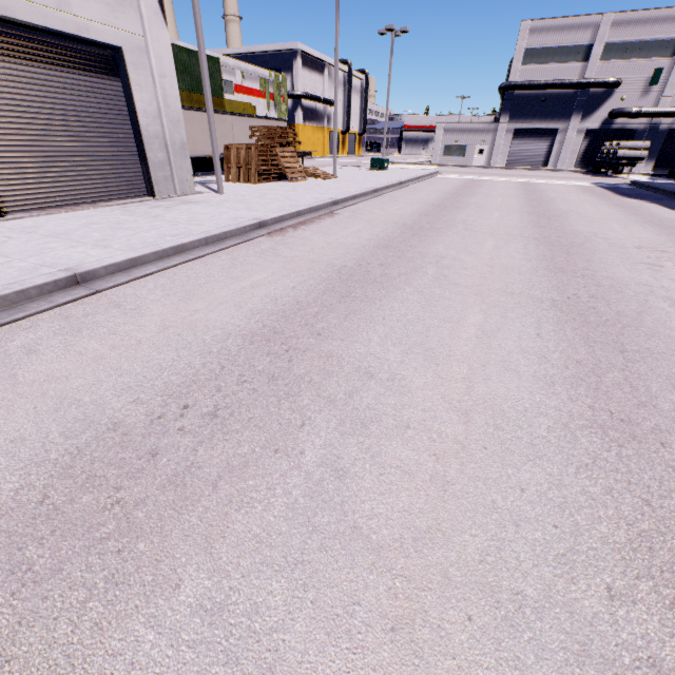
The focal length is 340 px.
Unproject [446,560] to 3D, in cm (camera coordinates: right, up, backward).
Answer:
(65, -133, -201)

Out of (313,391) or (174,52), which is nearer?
(313,391)

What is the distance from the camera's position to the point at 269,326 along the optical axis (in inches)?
178

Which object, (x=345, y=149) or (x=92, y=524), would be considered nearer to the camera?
(x=92, y=524)

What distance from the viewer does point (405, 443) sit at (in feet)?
9.18

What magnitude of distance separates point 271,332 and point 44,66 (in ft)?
38.9

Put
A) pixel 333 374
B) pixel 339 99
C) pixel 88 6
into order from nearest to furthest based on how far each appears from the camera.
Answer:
pixel 333 374 < pixel 88 6 < pixel 339 99

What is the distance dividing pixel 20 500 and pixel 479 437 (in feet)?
11.2

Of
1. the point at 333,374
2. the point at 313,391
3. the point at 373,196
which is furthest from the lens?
the point at 373,196

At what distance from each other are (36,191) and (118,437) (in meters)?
11.4

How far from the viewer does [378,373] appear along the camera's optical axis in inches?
143

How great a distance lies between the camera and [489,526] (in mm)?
2197

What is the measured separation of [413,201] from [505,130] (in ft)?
132

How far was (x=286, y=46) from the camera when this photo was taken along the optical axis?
5338 cm

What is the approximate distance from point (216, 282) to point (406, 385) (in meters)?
4.01

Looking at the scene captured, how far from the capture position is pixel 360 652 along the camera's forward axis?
1.64m

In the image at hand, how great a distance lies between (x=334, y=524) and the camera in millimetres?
2184

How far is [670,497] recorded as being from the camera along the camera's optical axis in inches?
95.3

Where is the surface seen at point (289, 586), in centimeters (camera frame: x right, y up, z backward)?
(-27, -138, -187)

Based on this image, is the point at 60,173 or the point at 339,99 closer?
the point at 60,173

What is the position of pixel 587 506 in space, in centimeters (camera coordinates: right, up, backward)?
(174, -117, -234)

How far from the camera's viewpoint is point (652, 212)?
14.3 m

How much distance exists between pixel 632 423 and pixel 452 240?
22.3ft
